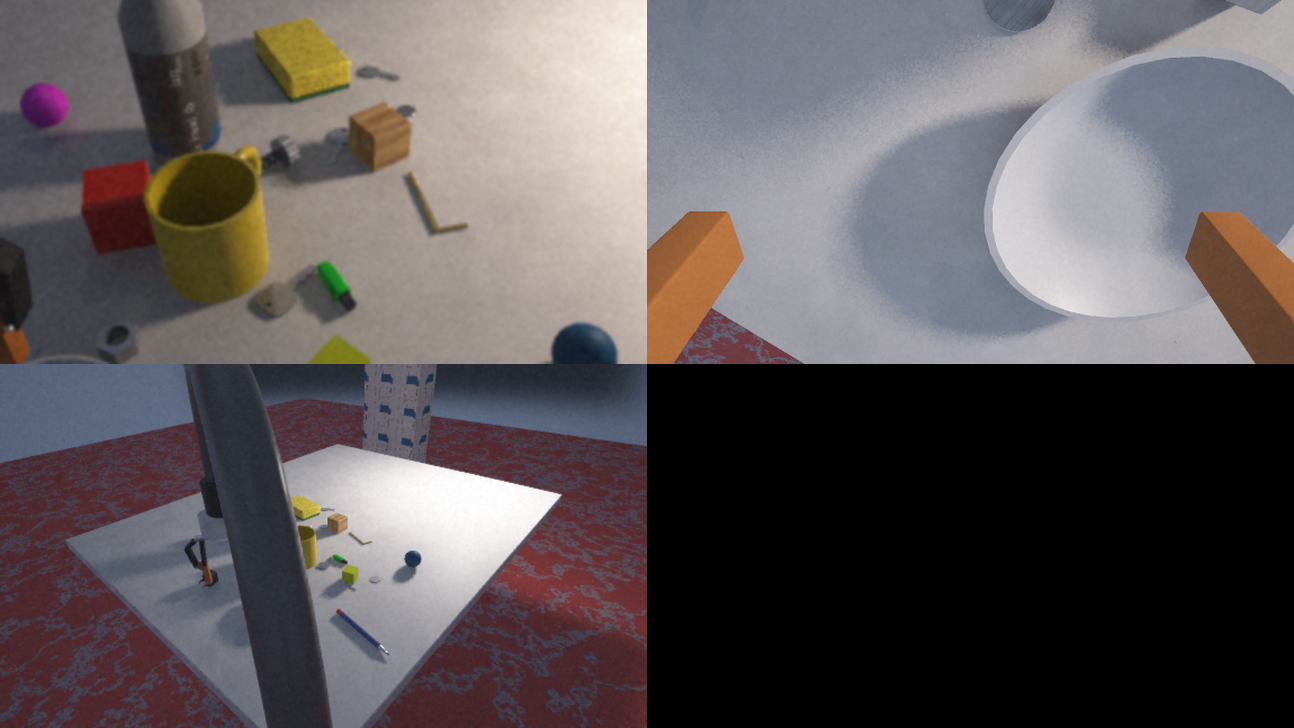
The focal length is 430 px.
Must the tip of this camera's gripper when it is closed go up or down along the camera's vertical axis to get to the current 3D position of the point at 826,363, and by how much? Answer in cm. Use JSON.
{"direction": "down", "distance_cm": 8.5}

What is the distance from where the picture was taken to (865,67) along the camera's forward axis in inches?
5.76

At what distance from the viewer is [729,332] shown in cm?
125.1

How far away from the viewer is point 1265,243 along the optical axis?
8.9 cm

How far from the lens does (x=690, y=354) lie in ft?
4.276

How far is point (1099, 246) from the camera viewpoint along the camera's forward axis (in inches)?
7.38

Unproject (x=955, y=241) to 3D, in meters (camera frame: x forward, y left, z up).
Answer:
(0.189, 0.007, -0.026)

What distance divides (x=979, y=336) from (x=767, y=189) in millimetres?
127

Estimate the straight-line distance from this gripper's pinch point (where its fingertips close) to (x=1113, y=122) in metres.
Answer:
0.082

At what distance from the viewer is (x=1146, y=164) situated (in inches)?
6.53

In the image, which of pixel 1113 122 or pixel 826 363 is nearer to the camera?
pixel 1113 122

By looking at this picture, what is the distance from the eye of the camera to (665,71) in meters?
0.145

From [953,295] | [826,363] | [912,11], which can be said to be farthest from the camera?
[826,363]

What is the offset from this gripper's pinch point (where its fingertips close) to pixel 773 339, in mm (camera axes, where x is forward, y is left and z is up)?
(120, 100, -68)

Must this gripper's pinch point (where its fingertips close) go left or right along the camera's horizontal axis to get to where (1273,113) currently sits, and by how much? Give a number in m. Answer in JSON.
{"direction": "right", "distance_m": 0.102}

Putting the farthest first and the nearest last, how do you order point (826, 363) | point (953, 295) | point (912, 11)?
point (826, 363) → point (953, 295) → point (912, 11)

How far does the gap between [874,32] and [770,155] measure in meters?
0.063

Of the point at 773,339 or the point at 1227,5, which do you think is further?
the point at 773,339

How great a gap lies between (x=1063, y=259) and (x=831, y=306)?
0.372 feet

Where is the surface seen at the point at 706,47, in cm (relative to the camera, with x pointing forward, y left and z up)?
(14.1, 8.6, 4.4)

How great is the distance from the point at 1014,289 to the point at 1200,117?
0.359 ft

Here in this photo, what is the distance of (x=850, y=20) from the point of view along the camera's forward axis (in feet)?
0.452

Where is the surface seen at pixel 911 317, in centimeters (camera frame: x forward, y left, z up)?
(21.5, 2.9, -6.8)

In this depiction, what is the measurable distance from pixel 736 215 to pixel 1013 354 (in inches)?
6.09

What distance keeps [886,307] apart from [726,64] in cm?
12.7

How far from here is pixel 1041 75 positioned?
0.490 feet
